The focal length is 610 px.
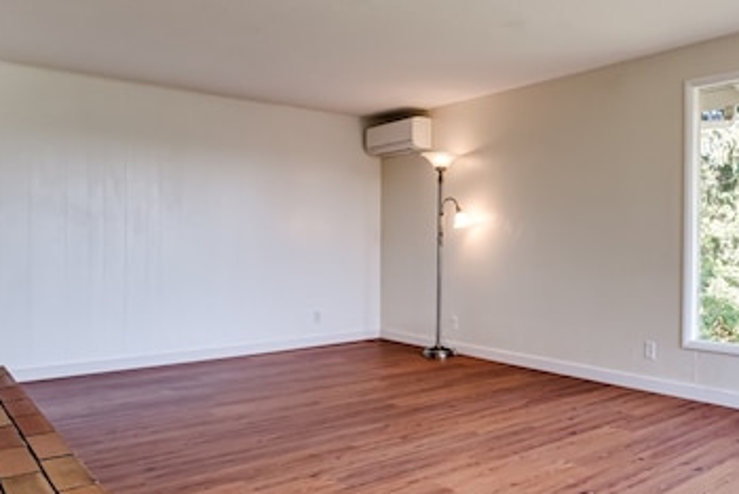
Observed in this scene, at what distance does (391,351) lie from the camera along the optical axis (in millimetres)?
5909

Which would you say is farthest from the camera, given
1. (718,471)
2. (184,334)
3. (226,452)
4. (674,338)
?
(184,334)

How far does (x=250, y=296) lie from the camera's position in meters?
5.94

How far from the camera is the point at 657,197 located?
3967mm

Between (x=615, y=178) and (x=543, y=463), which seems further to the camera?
(x=615, y=178)

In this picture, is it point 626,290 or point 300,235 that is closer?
point 626,290

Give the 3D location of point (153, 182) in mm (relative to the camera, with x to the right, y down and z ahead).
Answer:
(-1732, -537, 5470)

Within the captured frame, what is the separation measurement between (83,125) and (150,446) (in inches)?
113

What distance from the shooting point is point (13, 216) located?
4979mm

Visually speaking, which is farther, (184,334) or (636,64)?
(184,334)

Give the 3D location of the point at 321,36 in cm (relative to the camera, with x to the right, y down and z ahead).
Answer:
(-27, -134, 400)

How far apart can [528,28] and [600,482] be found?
2620 mm

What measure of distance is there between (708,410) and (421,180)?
11.5 ft

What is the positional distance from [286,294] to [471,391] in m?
2.43

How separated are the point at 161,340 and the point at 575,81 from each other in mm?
4028

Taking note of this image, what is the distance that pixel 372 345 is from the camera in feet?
20.6

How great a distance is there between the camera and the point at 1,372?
11.1 ft

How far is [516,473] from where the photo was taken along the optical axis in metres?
2.75

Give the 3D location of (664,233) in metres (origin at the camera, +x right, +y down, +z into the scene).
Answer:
(2.03, -0.09, 3.92)

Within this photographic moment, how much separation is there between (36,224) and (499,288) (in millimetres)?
3619

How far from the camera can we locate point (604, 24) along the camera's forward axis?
349cm

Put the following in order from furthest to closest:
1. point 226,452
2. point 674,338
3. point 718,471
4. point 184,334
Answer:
point 184,334 → point 674,338 → point 226,452 → point 718,471

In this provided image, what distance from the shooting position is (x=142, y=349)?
17.9ft
